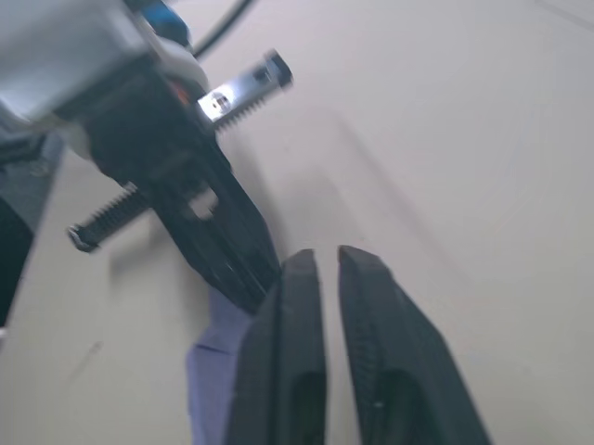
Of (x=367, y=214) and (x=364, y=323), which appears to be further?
(x=367, y=214)

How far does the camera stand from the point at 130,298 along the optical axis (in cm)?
17.2

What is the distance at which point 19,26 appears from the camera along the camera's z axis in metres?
0.09

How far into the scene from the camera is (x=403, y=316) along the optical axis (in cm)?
6.9

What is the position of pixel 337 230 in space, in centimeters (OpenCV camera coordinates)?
(2.0, 0.5, 17.9)

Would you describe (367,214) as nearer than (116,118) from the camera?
No

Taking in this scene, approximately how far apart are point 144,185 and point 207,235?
3.1cm

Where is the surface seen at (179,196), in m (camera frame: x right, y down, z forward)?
(-0.048, -0.010, 0.147)

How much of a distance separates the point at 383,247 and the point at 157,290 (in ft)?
0.36

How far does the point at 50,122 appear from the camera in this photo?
10.3 cm

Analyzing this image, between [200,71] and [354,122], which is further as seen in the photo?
[354,122]

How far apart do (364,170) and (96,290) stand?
152mm

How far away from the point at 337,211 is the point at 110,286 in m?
0.12

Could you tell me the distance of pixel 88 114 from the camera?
0.12 meters

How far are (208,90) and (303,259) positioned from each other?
98 mm

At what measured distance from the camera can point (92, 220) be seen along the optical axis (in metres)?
0.16

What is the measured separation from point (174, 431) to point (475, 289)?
0.13m

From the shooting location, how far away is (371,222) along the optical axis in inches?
7.01

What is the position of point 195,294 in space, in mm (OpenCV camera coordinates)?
(-47, 35, 168)

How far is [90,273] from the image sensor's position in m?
0.19

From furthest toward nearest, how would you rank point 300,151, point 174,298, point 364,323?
point 300,151 → point 174,298 → point 364,323

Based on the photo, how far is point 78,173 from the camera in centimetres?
24.4

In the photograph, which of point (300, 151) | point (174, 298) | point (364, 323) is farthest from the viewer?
point (300, 151)
